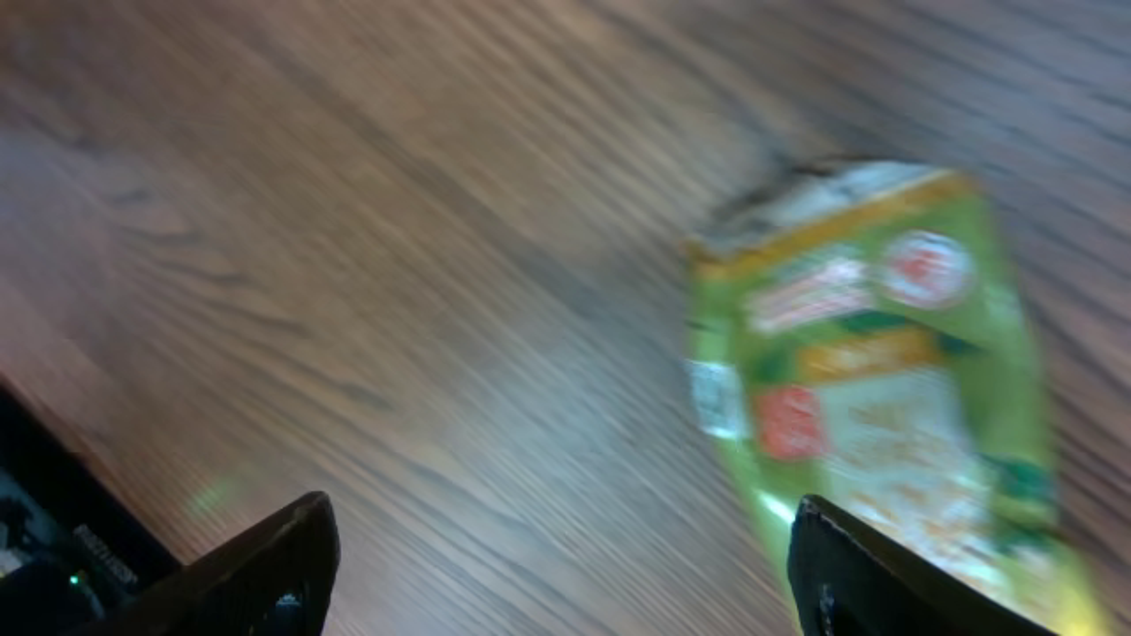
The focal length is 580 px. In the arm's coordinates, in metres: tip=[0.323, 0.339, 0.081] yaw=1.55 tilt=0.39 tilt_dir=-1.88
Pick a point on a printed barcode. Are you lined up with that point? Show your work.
Printed barcode: at (716, 389)
Where the gripper would land: (667, 348)
Gap right in the image ~ 0.019 m
Gap up in the image ~ 0.008 m, ignoring height (the point only appears below the landing spot because of the viewpoint)
Image right, in the arm's axes = (cos(yaw), sin(yaw)) = (cos(1.55), sin(1.55)) = (0.021, 1.000)
Image up, in the arm's axes = (-sin(yaw), cos(yaw)) = (-1.000, 0.021)
Move = gap right * image right + gap up * image up = 0.019 * (0.021, 1.000) + 0.008 * (-1.000, 0.021) = (-0.008, 0.019) m
Target = tip + move = (0.323, 0.339) + (-0.008, 0.019) = (0.315, 0.358) m
Distance to move = sqrt((-0.008)**2 + 0.019**2) = 0.021 m
Lined up (within 0.02 m)? 0.021 >= 0.02, so no
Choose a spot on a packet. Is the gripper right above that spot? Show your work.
Packet: at (870, 400)
Where the gripper would land: (667, 348)
Gap right in the image ~ 0.049 m
Gap up in the image ~ 0.011 m, ignoring height (the point only appears below the landing spot because of the viewpoint)
Image right, in the arm's axes = (cos(yaw), sin(yaw)) = (cos(1.55), sin(1.55)) = (0.021, 1.000)
Image up, in the arm's axes = (-sin(yaw), cos(yaw)) = (-1.000, 0.021)
Move = gap right * image right + gap up * image up = 0.049 * (0.021, 1.000) + 0.011 * (-1.000, 0.021) = (-0.010, 0.049) m
Target = tip + move = (0.323, 0.339) + (-0.010, 0.049) = (0.313, 0.388) m
Distance to move = sqrt((-0.010)**2 + 0.049**2) = 0.050 m
Lined up (within 0.02 m)? 0.050 >= 0.02, so no
